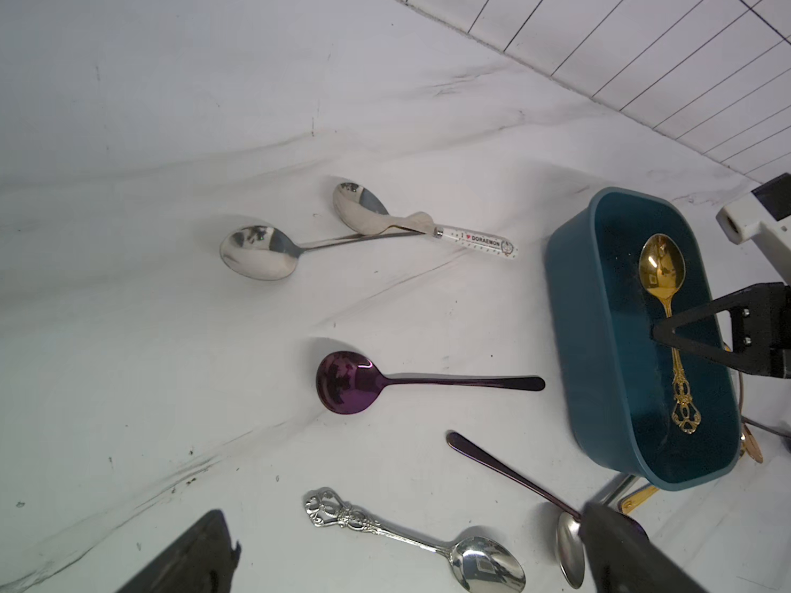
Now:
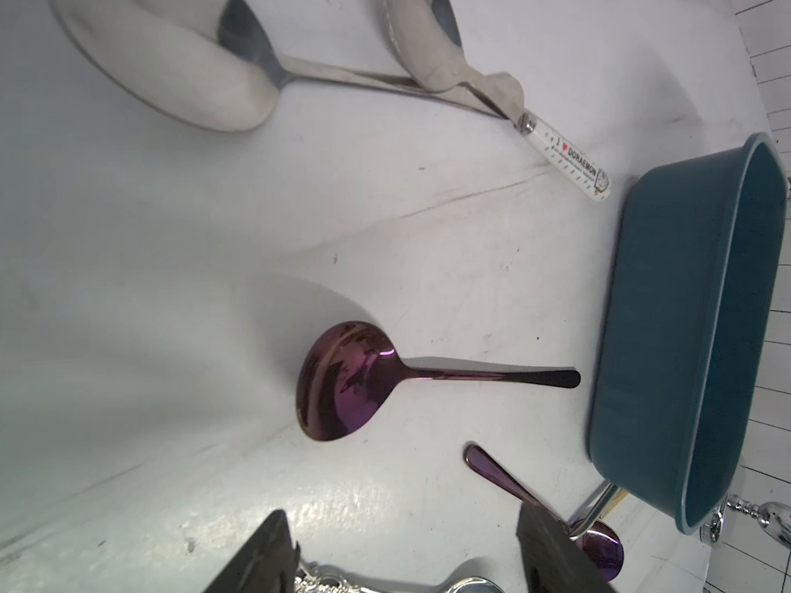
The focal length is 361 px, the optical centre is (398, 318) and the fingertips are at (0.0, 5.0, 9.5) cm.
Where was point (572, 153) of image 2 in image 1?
[476, 238]
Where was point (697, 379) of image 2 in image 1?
[611, 358]
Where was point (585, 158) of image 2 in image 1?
[489, 238]
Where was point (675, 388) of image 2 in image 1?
[603, 368]
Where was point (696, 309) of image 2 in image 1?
[597, 309]
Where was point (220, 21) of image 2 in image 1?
[270, 242]
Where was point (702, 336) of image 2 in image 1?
[604, 328]
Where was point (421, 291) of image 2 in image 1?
[389, 334]
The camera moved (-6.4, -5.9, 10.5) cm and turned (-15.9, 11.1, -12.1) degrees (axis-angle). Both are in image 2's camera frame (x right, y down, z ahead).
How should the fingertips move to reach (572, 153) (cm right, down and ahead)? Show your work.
Same point in image 1: (476, 238)
Lens distortion: small
Without the rotation = (476, 238) rotated by (15.9, -11.1, 12.1) degrees = (436, 140)
Shift in x = 436 − 572 = -136 px
Pixels from centre = 436 − 398 = 38 px
Depth = (focal length × move right − pixels from centre × move ahead) ÷ shift = (361 × (-6.4) − 38 × 10.5) ÷ (-136) = (-2310.4 − 399) ÷ (-136) = -2709.4 ÷ (-136) = 19.9 cm
Right of the camera ≈ 9.6 cm
Down from the camera ≈ -8.5 cm
Offset = (right, down, depth) − fingertips = (9.6, -8.5, 19.9) − (0.0, 5.0, 9.5) = (9.6, -13.5, 10.4) cm
Between the fingers? no
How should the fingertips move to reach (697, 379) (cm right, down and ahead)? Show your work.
Same point in image 1: (611, 358)
Lens distortion: small
Without the rotation = (611, 358) rotated by (15.9, -11.1, 12.1) degrees = (523, 292)
Shift in x = 523 − 697 = -174 px
Pixels from centre = 523 − 398 = 125 px
Depth = (focal length × move right − pixels from centre × move ahead) ÷ shift = (361 × (-6.4) − 125 × 10.5) ÷ (-174) = (-2310.4 − 1312.5) ÷ (-174) = -3622.9 ÷ (-174) = 20.8 cm
Right of the camera ≈ 17.2 cm
Down from the camera ≈ 3.3 cm
Offset = (right, down, depth) − fingertips = (17.2, 3.3, 20.8) − (0.0, 5.0, 9.5) = (17.2, -1.7, 11.3) cm
Between the fingers? no
